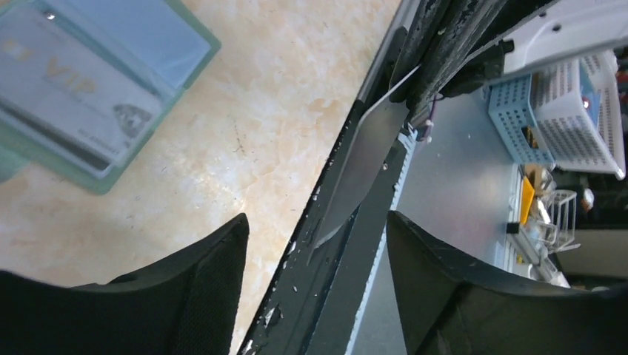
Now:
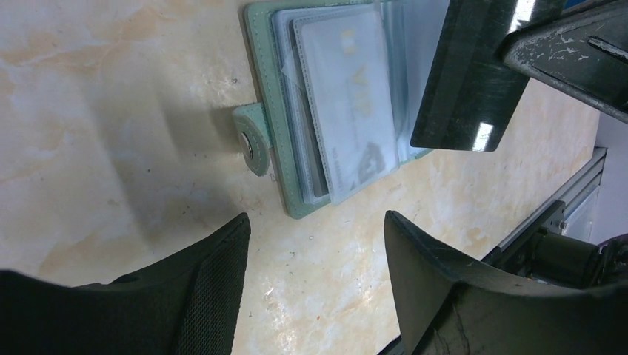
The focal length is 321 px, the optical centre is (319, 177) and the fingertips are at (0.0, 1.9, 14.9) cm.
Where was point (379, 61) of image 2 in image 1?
[66, 44]
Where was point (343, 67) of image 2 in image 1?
[32, 69]
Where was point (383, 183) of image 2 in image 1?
[174, 123]
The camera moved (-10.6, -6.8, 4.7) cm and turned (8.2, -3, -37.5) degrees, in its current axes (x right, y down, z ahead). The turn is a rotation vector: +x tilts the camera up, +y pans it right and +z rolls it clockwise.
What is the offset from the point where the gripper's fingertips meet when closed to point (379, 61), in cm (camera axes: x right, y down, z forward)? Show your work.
In image 1: (66, 44)
Lens distortion: small
Corrected for the turn = (66, 44) rotated by (-8.2, 3, 37.5) degrees = (213, -11)
Parallax in x = 213 - 379 = -166 px
Pixels from centre = 213 - 319 = -106 px
Depth = (focal length * move right - pixels from centre * move ahead) / parallax = (321 * (-10.6) - (-106) * 4.7) / (-166) = (-3402.6 - (-498.2)) / (-166) = -2904.4 / (-166) = 17.5 cm
Right of the camera = (x - centre x) * depth / focal length = (379 - 319) * 17.5 / 321 = 3.3 cm
Down from the camera = (y - centre y) * depth / focal length = (61 - 177) * 17.5 / 321 = -6.3 cm
From the fingertips = (right, down, depth) - fingertips = (3.3, -6.3, 17.5) - (0.0, 1.9, 14.9) = (3.3, -8.2, 2.6) cm
If I closed now, would that point be between the fingertips? no
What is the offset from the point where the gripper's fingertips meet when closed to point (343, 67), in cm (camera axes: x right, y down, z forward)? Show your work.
In image 1: (32, 69)
Lens distortion: small
Corrected for the turn = (32, 69) rotated by (-8.2, 3, 37.5) degrees = (175, -12)
Parallax in x = 175 - 343 = -168 px
Pixels from centre = 175 - 319 = -144 px
Depth = (focal length * move right - pixels from centre * move ahead) / parallax = (321 * (-10.6) - (-144) * 4.7) / (-168) = (-3402.6 - (-676.8)) / (-168) = -2725.8 / (-168) = 16.2 cm
Right of the camera = (x - centre x) * depth / focal length = (343 - 319) * 16.2 / 321 = 1.2 cm
Down from the camera = (y - centre y) * depth / focal length = (67 - 177) * 16.2 / 321 = -5.6 cm
From the fingertips = (right, down, depth) - fingertips = (1.2, -5.6, 16.2) - (0.0, 1.9, 14.9) = (1.2, -7.5, 1.3) cm
If I closed now, would that point be between the fingertips? no
